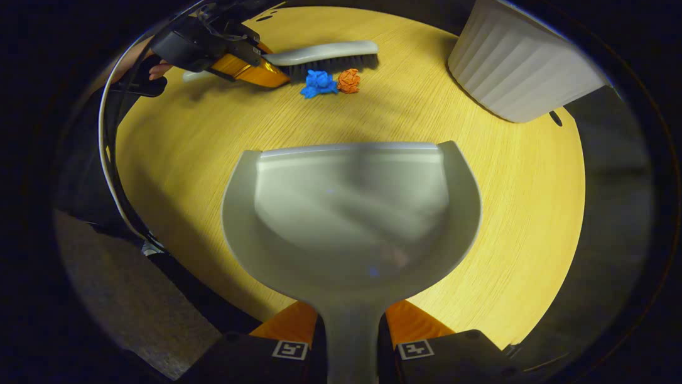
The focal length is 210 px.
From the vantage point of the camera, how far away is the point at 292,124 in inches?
8.54

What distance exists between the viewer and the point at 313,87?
0.222 m

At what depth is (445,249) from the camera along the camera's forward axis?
13.6cm

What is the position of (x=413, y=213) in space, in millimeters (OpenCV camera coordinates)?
(64, 22, 169)

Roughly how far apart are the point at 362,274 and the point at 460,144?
190mm

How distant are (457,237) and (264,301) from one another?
0.209 metres

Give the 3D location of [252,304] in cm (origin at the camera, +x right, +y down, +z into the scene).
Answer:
(-10.4, 14.4, 18.1)

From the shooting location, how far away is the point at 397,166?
0.180m

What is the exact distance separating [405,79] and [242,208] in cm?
26.1

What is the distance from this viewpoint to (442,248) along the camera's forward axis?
0.458 feet

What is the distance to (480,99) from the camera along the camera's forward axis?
195mm

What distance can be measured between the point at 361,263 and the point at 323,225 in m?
0.050

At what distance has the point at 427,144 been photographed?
17.7 centimetres

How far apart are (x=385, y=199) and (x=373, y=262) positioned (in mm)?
63

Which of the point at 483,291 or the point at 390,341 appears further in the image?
the point at 483,291

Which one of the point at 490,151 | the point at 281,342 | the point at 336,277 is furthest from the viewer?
the point at 490,151

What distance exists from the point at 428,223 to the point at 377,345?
0.122 meters

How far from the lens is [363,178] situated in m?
0.181

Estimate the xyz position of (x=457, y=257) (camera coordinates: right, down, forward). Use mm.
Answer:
(80, 50, 114)

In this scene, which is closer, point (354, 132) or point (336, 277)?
point (336, 277)

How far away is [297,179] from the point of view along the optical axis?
0.607 feet

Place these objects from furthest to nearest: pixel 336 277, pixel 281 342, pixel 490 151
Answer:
pixel 490 151, pixel 336 277, pixel 281 342

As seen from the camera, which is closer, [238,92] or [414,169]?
[414,169]
